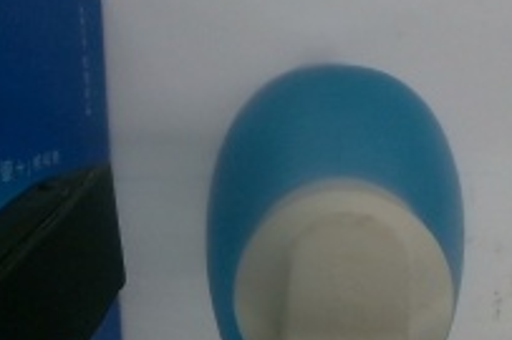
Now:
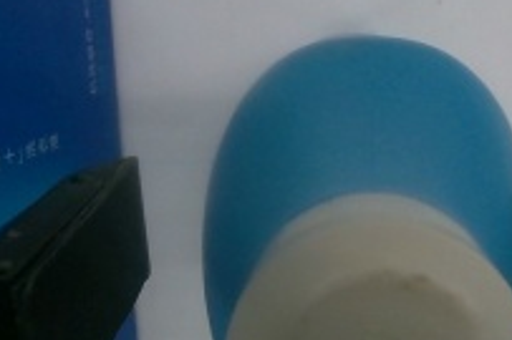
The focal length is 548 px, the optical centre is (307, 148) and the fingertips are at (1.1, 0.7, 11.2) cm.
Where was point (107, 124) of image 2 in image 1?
[100, 143]
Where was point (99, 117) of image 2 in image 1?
[94, 136]
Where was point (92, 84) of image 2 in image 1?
[87, 106]
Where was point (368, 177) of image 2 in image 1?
[335, 166]
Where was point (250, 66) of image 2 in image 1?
[233, 95]
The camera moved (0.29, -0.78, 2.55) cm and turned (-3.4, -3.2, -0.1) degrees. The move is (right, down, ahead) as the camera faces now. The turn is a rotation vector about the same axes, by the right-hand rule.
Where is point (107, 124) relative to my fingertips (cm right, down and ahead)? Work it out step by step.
Match in image 1: (100, 143)
Lens distortion: small
With the camera's turn undone = (100, 143) rotated by (3.4, 3.2, 0.1) degrees = (134, 110)
Disparity in x = 134 - 107 = 27 px
Pixels from centre = 134 - 307 = -173 px
Depth = (focal length * move right - pixels from centre * move ahead) / disparity = (548 * 0.29 - (-173) * 2.55) / 27 = (158.92 - (-441.15)) / 27 = 600.07 / 27 = 22.2 cm
Right of the camera = (x - centre x) * depth / focal length = (107 - 307) * 22.2 / 548 = -8.1 cm
Down from the camera = (y - centre y) * depth / focal length = (124 - 148) * 22.2 / 548 = -1.0 cm
Offset = (right, down, depth) - fingertips = (-8.1, -1.0, 22.2) - (1.1, 0.7, 11.2) = (-9.2, -1.7, 11.0) cm
If I closed now, would that point be between the fingertips? no
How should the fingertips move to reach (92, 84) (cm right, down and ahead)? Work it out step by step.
Match in image 1: (87, 106)
Lens distortion: small
With the camera's turn undone = (87, 106) rotated by (3.4, 3.2, 0.1) degrees = (121, 74)
Disparity in x = 121 - 92 = 29 px
Pixels from centre = 121 - 307 = -186 px
Depth = (focal length * move right - pixels from centre * move ahead) / disparity = (548 * 0.29 - (-186) * 2.55) / 29 = (158.92 - (-474.3)) / 29 = 633.22 / 29 = 21.8 cm
Right of the camera = (x - centre x) * depth / focal length = (92 - 307) * 21.8 / 548 = -8.6 cm
Down from the camera = (y - centre y) * depth / focal length = (84 - 148) * 21.8 / 548 = -2.5 cm
Offset = (right, down, depth) - fingertips = (-8.6, -2.5, 21.8) - (1.1, 0.7, 11.2) = (-9.7, -3.2, 10.6) cm
If I closed now, would that point be between the fingertips? no
